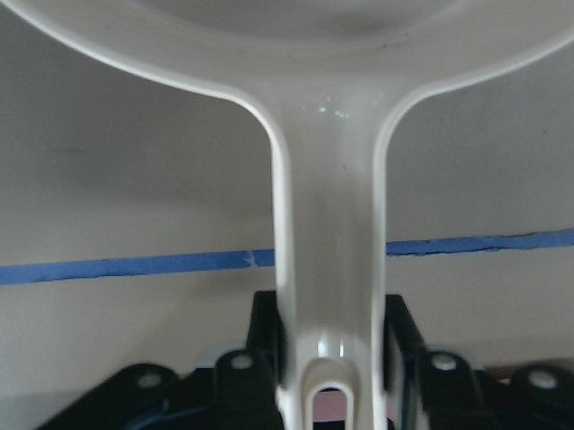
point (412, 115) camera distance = 21.2 cm
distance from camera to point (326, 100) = 14.0 cm
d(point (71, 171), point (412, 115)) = 14.2 cm
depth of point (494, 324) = 25.3 cm
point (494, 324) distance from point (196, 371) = 19.1 cm
